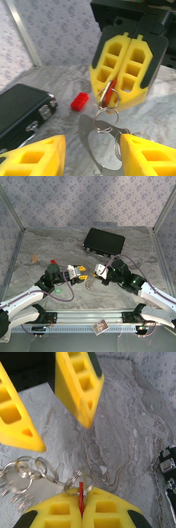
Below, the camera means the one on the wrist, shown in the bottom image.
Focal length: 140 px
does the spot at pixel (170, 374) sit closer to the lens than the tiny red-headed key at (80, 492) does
Nope.

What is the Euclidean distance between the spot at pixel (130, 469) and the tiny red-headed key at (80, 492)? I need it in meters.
0.32 m.

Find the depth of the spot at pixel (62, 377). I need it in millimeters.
112 mm.

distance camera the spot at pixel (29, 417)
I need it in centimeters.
9 cm.

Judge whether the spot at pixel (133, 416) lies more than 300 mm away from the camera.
Yep.

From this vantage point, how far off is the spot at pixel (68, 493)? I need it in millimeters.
79 mm.

